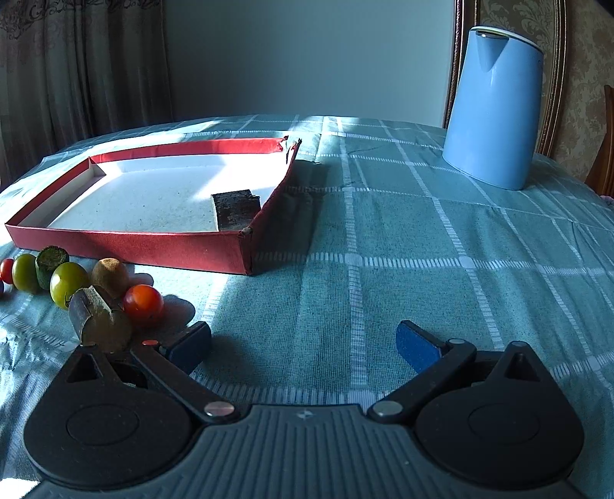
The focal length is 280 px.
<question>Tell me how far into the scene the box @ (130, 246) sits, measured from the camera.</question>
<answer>179mm</answer>
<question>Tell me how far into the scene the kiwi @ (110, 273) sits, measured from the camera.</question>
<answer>161mm</answer>
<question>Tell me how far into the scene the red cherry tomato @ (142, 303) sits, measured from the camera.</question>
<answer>146mm</answer>
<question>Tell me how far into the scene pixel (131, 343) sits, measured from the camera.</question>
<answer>142mm</answer>
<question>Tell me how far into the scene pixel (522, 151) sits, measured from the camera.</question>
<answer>298mm</answer>
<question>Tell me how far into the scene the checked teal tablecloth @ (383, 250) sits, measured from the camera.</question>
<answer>213mm</answer>
